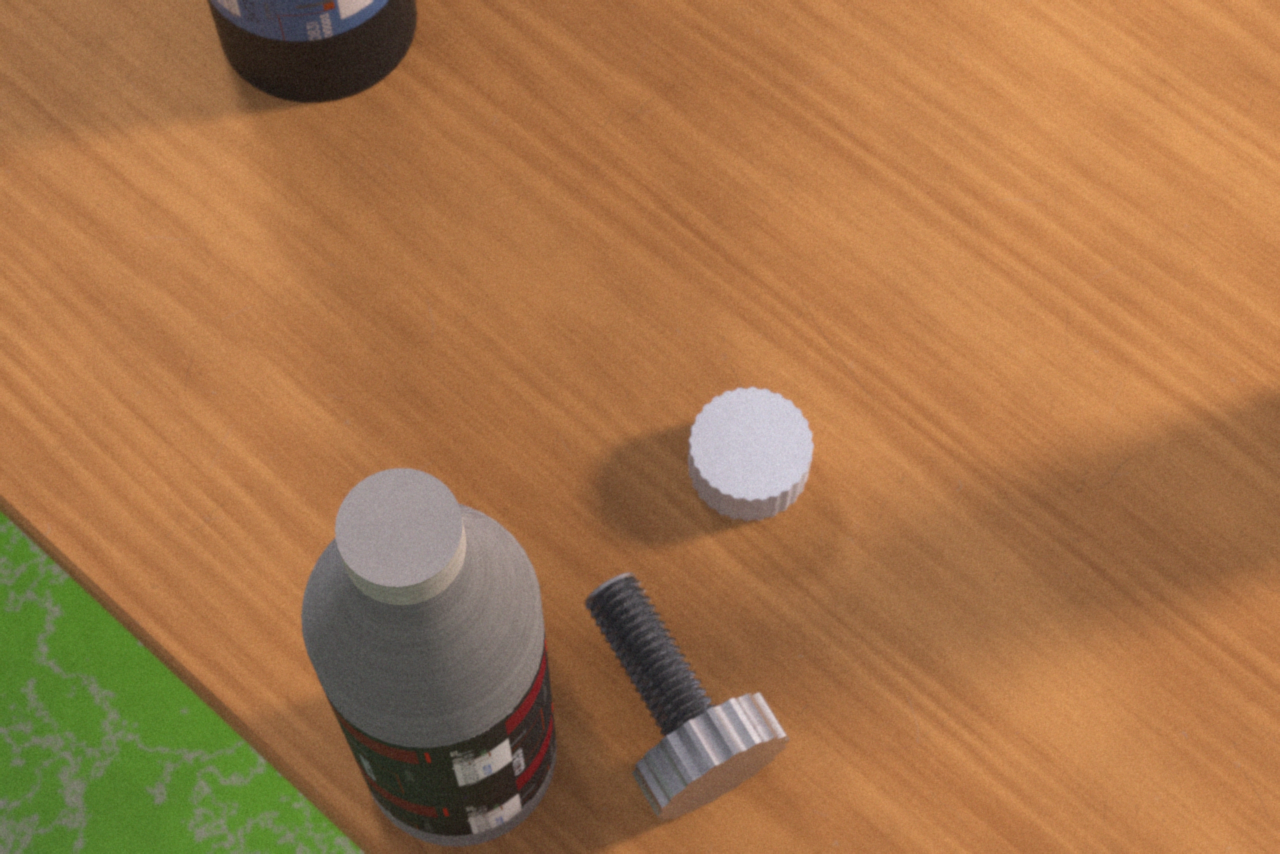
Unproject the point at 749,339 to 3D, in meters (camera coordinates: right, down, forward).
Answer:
(0.039, -0.031, 0.721)

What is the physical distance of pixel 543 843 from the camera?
64.6 cm

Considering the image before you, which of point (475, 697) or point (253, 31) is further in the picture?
point (253, 31)

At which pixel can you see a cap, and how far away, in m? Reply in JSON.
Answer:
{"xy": [750, 453], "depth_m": 0.682}

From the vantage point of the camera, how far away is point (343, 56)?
0.737 meters

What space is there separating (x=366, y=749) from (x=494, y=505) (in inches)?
5.90

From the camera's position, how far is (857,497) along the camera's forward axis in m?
0.696

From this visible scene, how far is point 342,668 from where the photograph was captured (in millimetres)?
515

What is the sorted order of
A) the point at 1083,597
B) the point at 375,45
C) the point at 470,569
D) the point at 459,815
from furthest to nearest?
the point at 375,45
the point at 1083,597
the point at 459,815
the point at 470,569

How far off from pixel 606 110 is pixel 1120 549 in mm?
248

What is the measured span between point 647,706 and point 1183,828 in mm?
177

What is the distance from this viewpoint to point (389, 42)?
750mm

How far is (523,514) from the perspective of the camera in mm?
693

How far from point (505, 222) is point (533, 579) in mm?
236

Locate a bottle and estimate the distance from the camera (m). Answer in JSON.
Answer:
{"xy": [434, 659], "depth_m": 0.504}

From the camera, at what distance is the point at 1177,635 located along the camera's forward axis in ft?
2.221

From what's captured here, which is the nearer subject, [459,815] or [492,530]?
[492,530]

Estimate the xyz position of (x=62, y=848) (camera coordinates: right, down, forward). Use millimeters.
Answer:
(-396, 289, 1389)

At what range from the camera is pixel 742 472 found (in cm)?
67.9
